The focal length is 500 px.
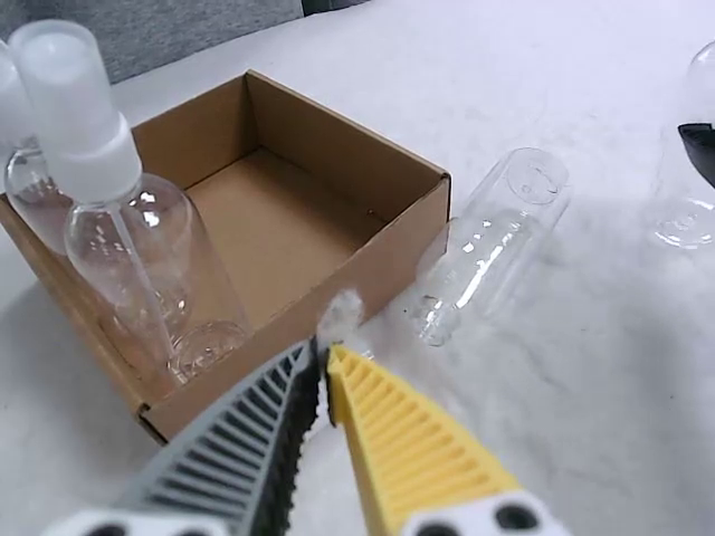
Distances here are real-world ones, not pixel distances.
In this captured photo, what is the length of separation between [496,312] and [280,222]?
14.6 cm

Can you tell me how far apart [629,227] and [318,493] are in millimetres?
218

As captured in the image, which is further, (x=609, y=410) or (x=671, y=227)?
(x=671, y=227)

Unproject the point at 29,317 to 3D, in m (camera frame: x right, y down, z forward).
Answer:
(-0.193, 0.028, 0.297)

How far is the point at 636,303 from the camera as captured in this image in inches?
9.90

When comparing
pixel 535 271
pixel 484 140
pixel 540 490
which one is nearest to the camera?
pixel 540 490

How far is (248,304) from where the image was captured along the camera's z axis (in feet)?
0.914

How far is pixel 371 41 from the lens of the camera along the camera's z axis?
493 mm

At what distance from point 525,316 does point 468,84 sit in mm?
246

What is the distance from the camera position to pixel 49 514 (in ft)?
0.708

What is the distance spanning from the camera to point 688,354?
9.06 inches

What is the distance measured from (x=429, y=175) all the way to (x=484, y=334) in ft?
0.273

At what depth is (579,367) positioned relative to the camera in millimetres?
230

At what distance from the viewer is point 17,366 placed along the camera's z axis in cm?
27.2

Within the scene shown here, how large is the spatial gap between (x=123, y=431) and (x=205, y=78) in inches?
13.60

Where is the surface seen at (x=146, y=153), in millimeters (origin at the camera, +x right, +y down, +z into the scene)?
(-136, -75, 325)

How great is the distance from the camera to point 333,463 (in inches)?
8.69

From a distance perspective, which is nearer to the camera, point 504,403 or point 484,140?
point 504,403

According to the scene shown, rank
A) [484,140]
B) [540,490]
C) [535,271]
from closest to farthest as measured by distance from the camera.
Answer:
[540,490]
[535,271]
[484,140]

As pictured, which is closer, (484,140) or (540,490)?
(540,490)

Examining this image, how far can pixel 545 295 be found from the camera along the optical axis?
258 mm

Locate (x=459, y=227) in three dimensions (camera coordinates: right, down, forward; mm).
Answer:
(58, -25, 291)

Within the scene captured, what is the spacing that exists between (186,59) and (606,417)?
0.468m
